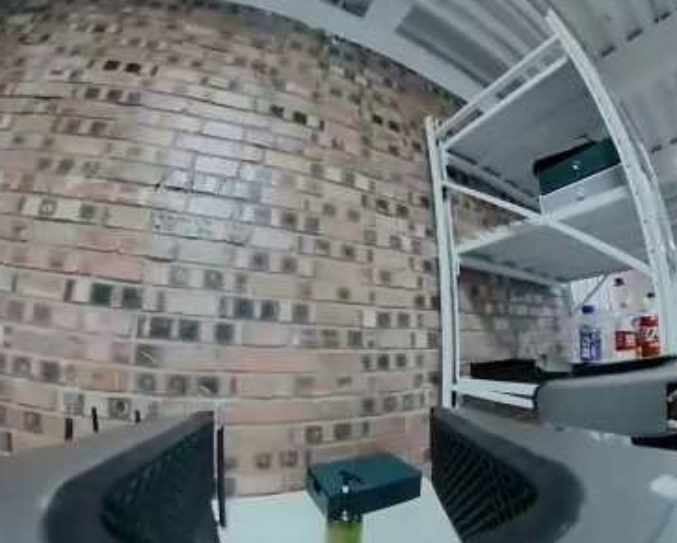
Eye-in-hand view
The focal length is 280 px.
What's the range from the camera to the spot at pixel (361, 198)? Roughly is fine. 0.85 metres.
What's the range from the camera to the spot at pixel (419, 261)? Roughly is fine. 0.90 metres.
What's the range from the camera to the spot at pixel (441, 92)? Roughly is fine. 1.23 metres.
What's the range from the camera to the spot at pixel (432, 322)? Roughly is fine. 0.87 metres.
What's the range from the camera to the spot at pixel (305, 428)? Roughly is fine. 0.63 metres.
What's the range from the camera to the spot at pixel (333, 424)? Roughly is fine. 0.66 metres.
